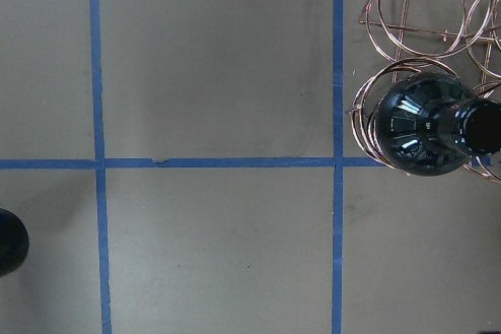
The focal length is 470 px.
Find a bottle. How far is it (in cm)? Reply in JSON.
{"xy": [433, 125], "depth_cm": 27.1}
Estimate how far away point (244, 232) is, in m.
0.491
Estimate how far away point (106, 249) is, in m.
0.495
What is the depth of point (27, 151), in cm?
48.7
